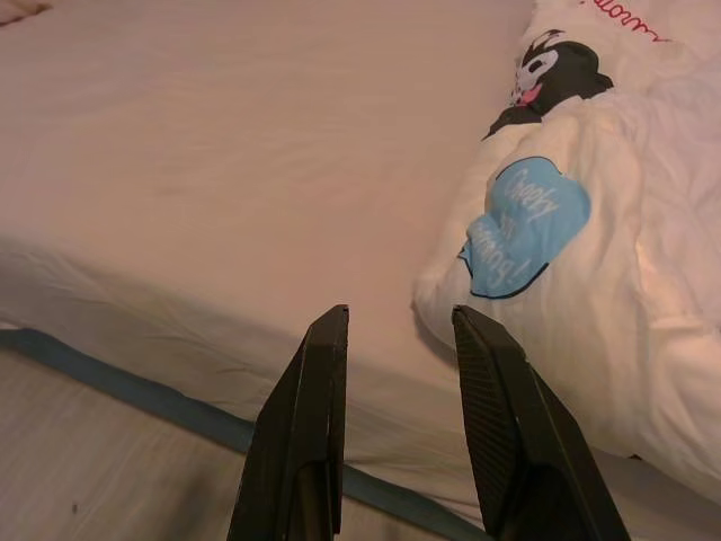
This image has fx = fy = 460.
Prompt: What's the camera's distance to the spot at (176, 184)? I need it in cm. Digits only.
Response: 50.9

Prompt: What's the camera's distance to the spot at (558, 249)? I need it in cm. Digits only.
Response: 22.4

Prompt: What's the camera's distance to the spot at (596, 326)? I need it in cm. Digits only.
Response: 20.9

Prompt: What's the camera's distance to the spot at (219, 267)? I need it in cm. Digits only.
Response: 42.2

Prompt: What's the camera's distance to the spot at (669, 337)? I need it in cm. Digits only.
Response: 19.6

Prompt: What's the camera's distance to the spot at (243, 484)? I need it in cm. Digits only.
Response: 6.4

